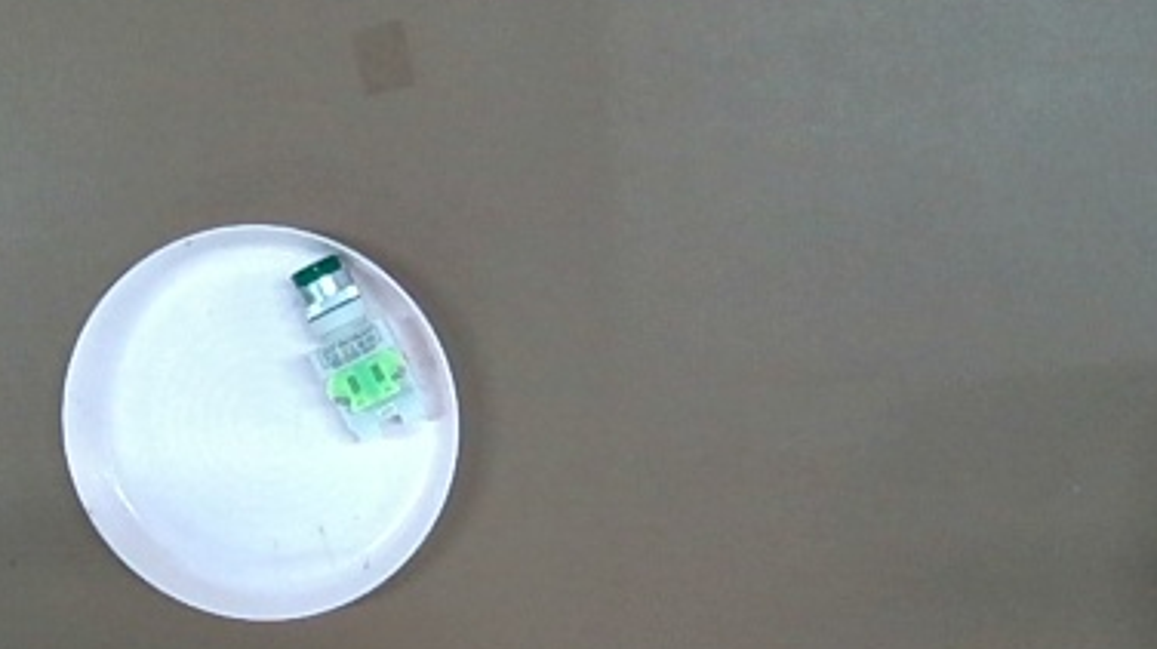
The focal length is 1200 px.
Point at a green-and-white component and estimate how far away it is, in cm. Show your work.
Pixel: (355, 355)
Edge pixels: (311, 265), (389, 421)
Size in pixels = √((389 − 311)² + (421 − 265)²) = 174 px
Real size ≈ 7.8 cm
Distance = focal length × real size ÷ size in pixels = 1200 × 7.8 ÷ 174 = 53.8 cm
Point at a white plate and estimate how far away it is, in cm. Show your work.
Pixel: (226, 478)
Edge pixels: (118, 281), (401, 564)
Size in pixels = √((401 − 118)² + (564 − 281)²) = 400 px
Real size ≈ 18.5 cm
Distance = focal length × real size ÷ size in pixels = 1200 × 18.5 ÷ 400 = 55.5 cm
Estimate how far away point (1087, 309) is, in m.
0.542
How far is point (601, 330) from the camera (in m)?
0.554
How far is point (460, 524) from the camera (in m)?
0.571
